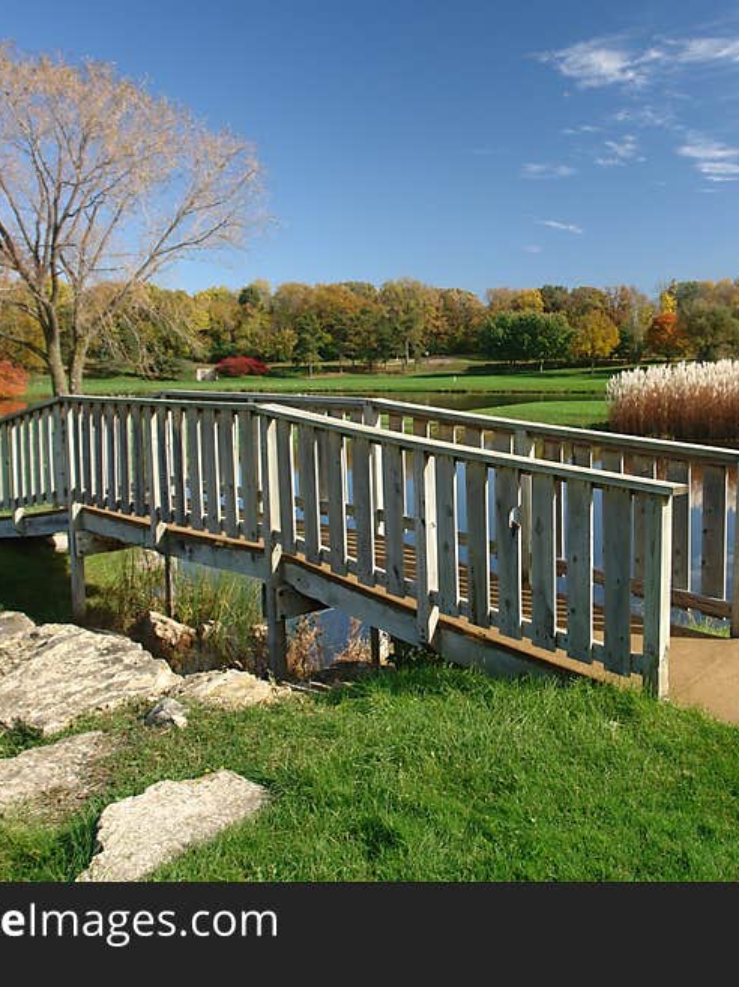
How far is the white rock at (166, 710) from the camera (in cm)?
454.1
